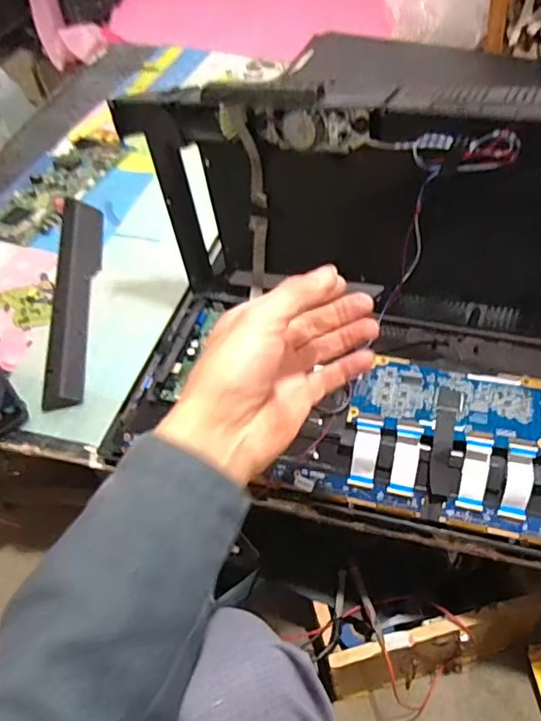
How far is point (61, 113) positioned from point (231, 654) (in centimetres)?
111.5

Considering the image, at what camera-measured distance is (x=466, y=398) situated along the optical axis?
1.829 ft

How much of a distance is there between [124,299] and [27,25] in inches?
38.32

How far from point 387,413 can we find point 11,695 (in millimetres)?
406

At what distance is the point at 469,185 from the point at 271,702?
21.61 inches

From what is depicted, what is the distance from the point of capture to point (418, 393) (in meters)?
0.571

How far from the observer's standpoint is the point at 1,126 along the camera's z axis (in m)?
1.476

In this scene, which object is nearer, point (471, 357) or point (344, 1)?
point (471, 357)

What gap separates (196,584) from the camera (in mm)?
276

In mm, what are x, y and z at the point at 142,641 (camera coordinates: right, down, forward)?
(-62, 136, 260)

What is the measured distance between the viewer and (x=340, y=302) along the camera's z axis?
15.49 inches

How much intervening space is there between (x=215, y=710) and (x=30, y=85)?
61.60 inches

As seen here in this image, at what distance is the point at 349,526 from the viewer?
55.8cm

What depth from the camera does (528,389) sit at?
0.555m

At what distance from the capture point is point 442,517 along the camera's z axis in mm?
523

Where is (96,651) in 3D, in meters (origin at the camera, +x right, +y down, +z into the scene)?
(-0.081, 0.136, 0.253)

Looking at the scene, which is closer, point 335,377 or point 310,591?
point 335,377

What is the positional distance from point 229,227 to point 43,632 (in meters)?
0.509

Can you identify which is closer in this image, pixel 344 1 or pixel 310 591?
pixel 310 591

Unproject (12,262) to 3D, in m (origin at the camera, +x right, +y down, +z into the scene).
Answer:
(-0.370, -0.137, 0.852)

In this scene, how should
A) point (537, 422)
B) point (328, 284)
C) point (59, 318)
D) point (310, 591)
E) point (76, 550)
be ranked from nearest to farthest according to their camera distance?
point (76, 550) < point (328, 284) < point (537, 422) < point (310, 591) < point (59, 318)

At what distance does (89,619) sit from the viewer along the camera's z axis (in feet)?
0.846

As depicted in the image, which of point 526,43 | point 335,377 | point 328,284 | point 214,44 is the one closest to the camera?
point 328,284
